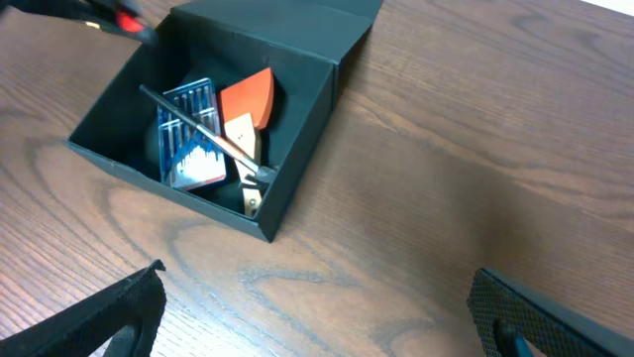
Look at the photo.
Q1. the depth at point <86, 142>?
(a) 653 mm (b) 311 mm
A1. b

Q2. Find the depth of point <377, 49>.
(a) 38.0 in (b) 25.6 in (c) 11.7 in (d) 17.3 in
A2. d

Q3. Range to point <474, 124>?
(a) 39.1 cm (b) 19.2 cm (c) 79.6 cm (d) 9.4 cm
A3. a

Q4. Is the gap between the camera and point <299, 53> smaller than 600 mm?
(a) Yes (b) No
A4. a

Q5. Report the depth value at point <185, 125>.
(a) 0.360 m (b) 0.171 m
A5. a

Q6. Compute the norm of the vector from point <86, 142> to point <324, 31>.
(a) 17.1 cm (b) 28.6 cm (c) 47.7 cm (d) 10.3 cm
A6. b

